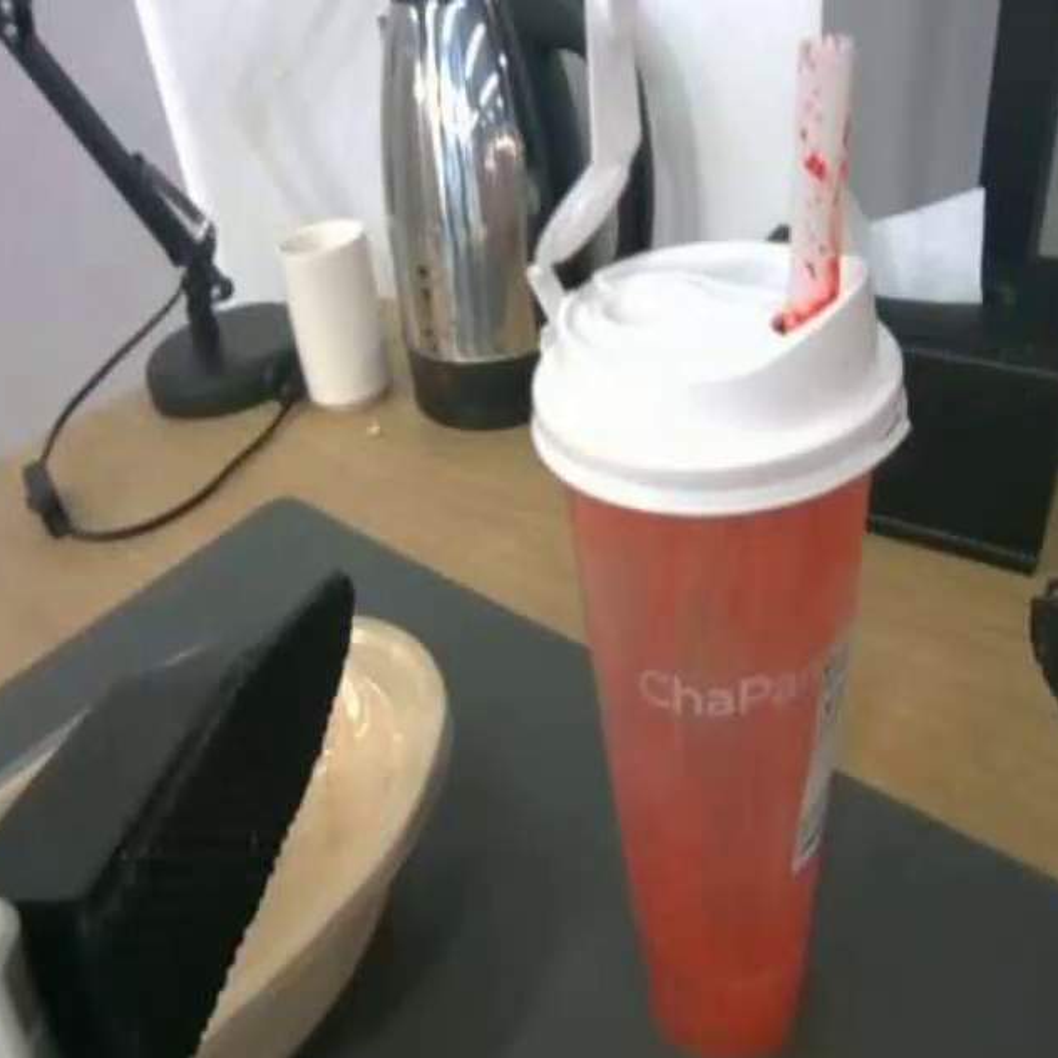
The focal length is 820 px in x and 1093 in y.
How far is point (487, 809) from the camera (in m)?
0.361
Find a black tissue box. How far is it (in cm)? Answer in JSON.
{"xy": [991, 370], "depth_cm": 42.1}
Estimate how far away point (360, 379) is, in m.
0.642
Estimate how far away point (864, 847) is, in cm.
33.3
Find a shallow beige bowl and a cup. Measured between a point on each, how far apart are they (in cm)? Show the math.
Shallow beige bowl: at (379, 772), depth ≈ 31.0 cm
Cup: at (333, 303), depth ≈ 61.2 cm
Gap across the image ≈ 25.0 cm
Depth gap = 61.2 - 31.0 = 30.2 cm
Total distance = sqrt(gap across the image^2 + depth gap^2) = sqrt(25.0^2 + 30.2^2) = 39.2 cm
